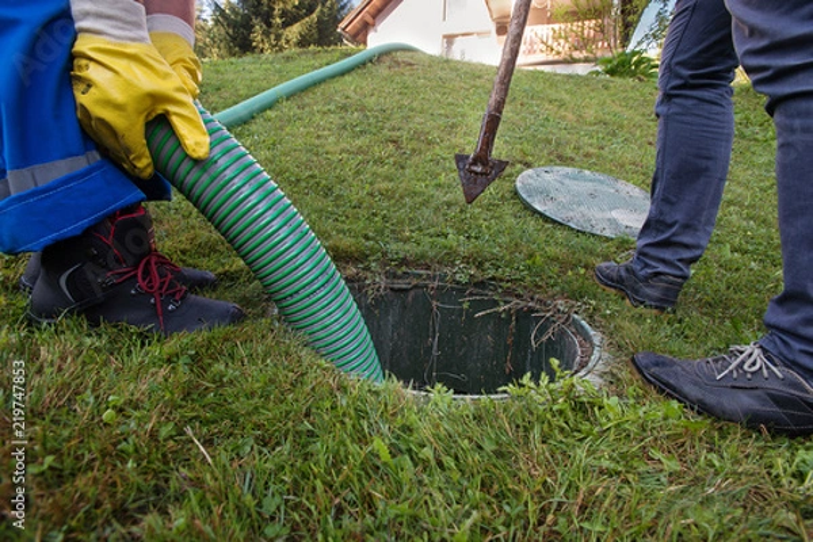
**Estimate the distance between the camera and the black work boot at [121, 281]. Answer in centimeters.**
94.0 cm

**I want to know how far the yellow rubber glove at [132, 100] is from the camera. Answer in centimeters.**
82.3 cm

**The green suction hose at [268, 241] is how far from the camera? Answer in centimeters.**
93.4 cm

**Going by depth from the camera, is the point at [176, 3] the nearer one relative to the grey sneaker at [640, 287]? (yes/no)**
yes

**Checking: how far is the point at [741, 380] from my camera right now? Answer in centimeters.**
83.4 cm

